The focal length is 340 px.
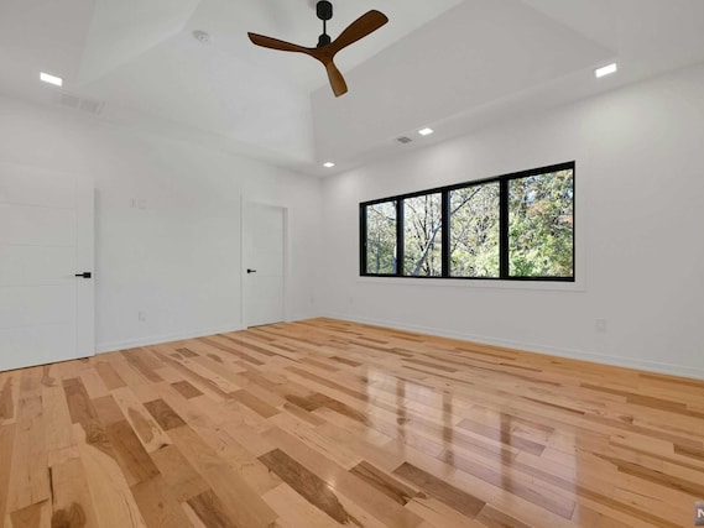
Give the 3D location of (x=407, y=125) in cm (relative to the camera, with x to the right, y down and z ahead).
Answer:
(72, -179, 435)

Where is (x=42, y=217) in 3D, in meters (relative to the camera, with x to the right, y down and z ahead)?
(-3.28, -0.50, 3.64)

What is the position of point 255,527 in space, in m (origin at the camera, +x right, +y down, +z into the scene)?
(-0.38, 1.04, 1.35)

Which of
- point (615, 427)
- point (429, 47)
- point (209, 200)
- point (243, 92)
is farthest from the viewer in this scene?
point (209, 200)

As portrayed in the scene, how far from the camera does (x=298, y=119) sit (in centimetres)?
514

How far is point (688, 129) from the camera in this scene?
3.05 metres

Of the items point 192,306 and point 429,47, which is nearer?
point 429,47

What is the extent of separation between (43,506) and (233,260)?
4127 mm

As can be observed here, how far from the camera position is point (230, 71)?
13.5 ft

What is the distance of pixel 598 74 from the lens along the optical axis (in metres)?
3.15

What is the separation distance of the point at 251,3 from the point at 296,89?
163 centimetres

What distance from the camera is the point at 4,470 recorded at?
174 centimetres

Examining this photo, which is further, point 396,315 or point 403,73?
point 396,315

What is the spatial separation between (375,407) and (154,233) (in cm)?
381

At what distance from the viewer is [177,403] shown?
2.56 m

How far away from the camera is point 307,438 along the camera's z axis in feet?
6.70

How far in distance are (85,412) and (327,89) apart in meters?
4.43

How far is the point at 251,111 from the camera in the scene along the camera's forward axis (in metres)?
4.58

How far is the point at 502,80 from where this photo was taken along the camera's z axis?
346 cm

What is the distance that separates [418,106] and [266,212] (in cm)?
317

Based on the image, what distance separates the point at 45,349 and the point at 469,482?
14.1ft

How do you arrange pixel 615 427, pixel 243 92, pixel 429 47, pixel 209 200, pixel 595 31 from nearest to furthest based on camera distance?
pixel 615 427, pixel 595 31, pixel 429 47, pixel 243 92, pixel 209 200
